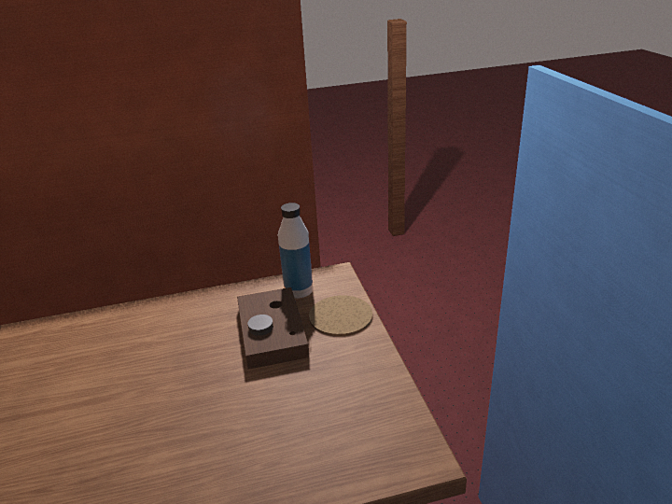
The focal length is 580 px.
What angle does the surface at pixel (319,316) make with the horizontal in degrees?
0

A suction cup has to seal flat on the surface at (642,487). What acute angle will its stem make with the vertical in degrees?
90

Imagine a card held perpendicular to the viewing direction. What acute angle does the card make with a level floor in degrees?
59

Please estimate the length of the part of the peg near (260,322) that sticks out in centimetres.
1

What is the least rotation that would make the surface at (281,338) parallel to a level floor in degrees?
0

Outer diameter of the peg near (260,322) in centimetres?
4

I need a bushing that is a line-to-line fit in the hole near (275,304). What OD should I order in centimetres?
2

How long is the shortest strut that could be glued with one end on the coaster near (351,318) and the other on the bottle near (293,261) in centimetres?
3

